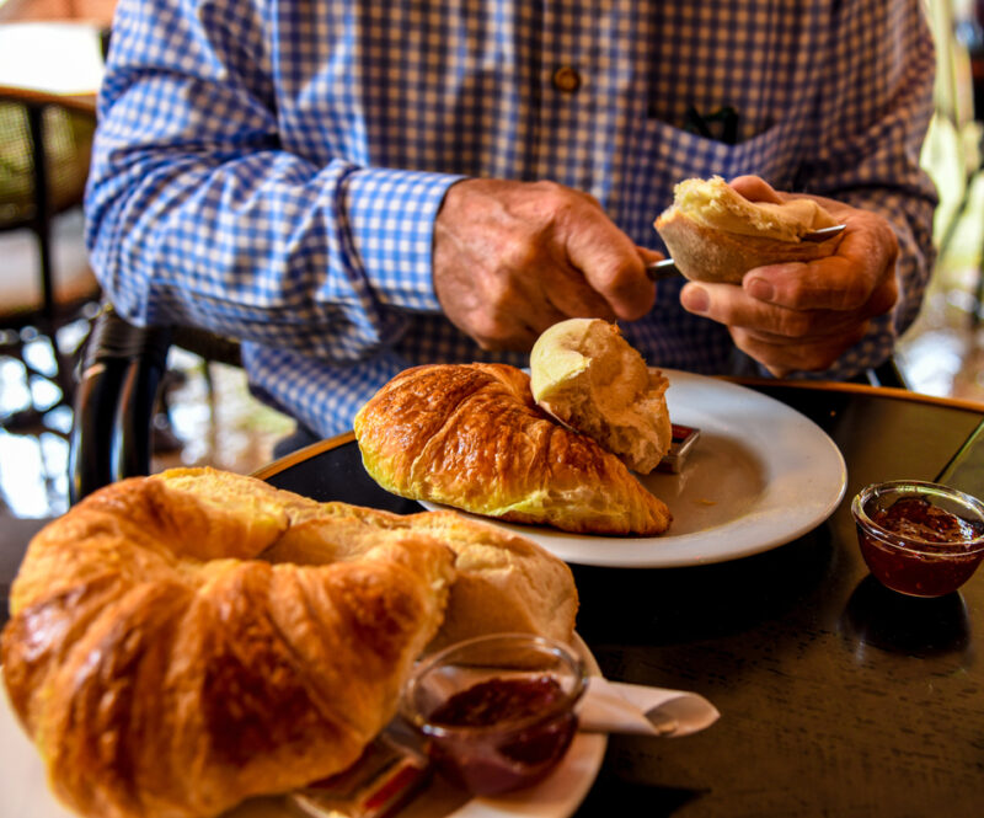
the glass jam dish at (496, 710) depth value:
472 mm
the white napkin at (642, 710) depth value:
478 mm
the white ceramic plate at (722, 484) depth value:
681 mm
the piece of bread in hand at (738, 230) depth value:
678 mm
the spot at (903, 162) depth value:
953 mm
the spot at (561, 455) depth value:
613 mm
